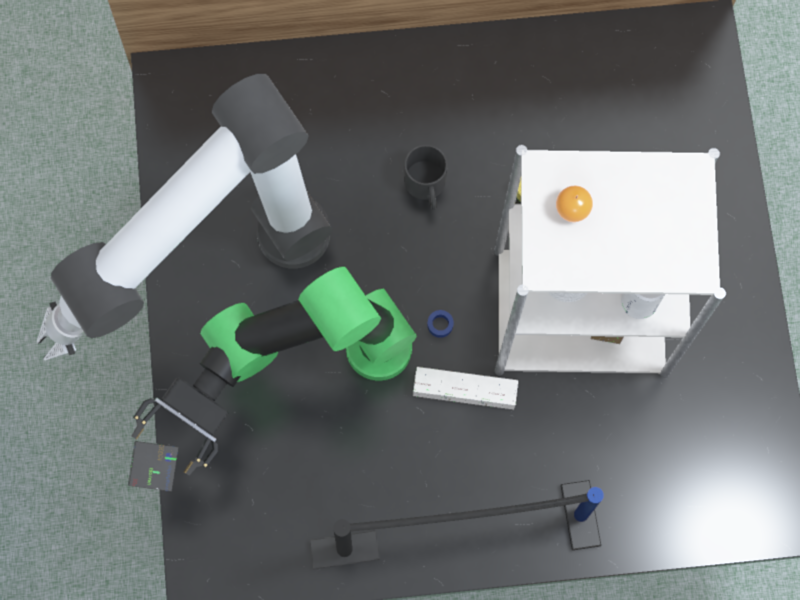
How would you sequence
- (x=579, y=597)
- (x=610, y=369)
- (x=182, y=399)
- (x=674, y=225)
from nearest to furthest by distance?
(x=674, y=225), (x=182, y=399), (x=610, y=369), (x=579, y=597)

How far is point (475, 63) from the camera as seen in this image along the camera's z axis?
345.4 cm

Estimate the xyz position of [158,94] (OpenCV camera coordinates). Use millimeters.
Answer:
(-482, -410, 3426)

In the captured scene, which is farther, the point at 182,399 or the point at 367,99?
the point at 367,99

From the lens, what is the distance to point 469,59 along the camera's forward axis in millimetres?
3456

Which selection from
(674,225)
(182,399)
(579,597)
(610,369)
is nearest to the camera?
(674,225)

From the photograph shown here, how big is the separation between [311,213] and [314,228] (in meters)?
0.033

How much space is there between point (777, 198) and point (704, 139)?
70.5cm

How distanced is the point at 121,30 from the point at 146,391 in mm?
921

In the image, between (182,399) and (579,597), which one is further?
(579,597)

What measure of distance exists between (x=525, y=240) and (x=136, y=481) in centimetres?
79.4

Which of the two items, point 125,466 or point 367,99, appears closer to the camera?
point 367,99

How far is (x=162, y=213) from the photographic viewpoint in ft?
9.058

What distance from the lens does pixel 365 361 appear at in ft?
10.641

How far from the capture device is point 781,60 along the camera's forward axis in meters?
4.153

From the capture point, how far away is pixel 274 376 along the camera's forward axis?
10.724 ft

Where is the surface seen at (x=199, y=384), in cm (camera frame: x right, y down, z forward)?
(-34.9, 14.7, 298.5)

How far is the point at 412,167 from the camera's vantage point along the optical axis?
3386 mm

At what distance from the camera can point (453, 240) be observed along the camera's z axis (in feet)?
10.988

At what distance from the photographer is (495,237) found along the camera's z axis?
10.998 ft

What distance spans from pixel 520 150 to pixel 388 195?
597 millimetres

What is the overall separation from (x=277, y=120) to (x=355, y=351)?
0.675 metres

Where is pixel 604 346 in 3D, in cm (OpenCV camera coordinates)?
(39.1, 8.9, 328.3)
